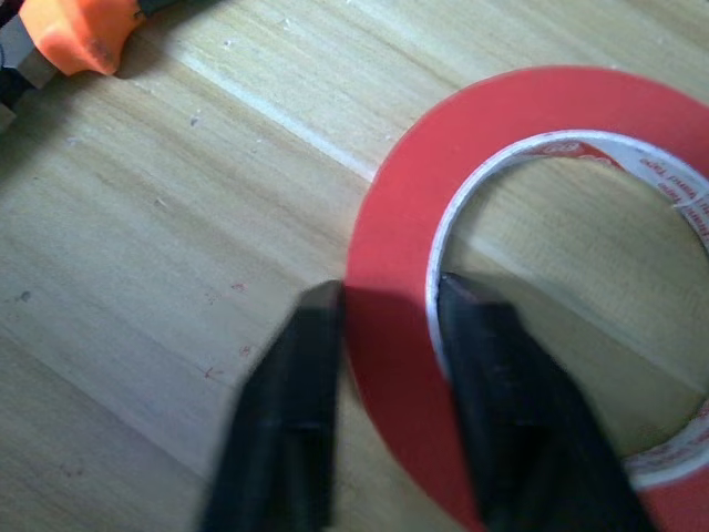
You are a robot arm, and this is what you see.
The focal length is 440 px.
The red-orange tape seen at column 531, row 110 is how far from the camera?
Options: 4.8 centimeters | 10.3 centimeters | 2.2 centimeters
10.3 centimeters
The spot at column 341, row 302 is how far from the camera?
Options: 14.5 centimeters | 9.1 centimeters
9.1 centimeters
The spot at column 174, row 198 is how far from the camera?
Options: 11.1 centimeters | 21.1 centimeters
11.1 centimeters
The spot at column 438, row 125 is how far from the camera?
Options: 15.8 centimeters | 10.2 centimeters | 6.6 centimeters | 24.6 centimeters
10.2 centimeters
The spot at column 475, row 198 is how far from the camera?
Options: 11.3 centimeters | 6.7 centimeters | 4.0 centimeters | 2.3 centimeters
11.3 centimeters
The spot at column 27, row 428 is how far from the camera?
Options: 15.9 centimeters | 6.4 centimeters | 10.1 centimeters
10.1 centimeters
